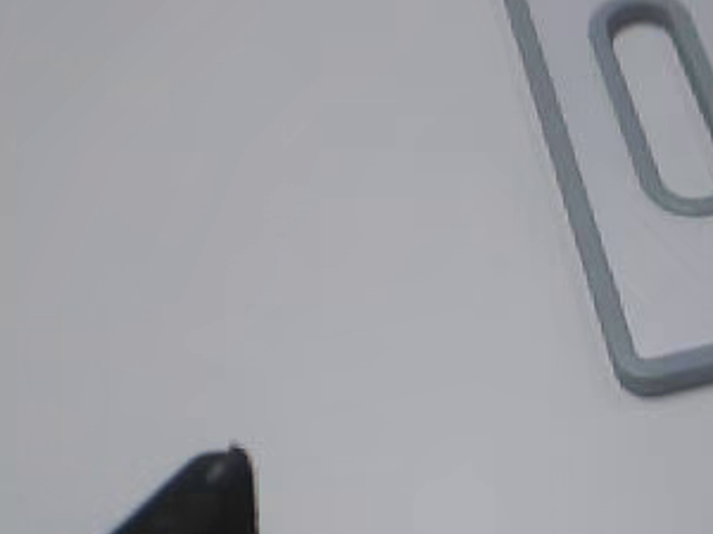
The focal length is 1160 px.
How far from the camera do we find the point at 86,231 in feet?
1.504

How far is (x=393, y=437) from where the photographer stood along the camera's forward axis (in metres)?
0.381

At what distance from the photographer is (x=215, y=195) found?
45.4cm

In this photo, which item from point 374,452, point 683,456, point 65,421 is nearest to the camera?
point 683,456

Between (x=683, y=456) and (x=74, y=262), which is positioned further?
(x=74, y=262)

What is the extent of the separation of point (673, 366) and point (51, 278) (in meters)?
0.231

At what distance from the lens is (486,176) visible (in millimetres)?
431

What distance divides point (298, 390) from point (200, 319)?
49 mm

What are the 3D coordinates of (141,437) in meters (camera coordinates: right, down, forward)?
(-0.071, 0.057, 0.403)

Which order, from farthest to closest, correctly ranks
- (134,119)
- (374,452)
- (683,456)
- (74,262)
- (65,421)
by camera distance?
(134,119) > (74,262) > (65,421) > (374,452) > (683,456)

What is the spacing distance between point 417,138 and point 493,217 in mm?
50

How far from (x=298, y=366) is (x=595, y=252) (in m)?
0.109

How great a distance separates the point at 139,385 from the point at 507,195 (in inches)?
5.75

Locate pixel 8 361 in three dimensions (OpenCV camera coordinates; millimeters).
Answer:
(-122, 33, 432)

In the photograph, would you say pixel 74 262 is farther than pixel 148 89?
No

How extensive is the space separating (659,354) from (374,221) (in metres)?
0.119

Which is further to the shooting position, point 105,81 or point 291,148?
point 105,81

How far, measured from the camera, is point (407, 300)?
409 mm

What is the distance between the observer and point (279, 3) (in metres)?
0.506

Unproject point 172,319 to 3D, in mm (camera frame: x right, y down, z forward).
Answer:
(-65, 18, 427)

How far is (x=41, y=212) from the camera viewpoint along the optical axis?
0.469m

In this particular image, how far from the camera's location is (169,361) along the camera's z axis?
41.7 cm

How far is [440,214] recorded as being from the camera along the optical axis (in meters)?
0.425
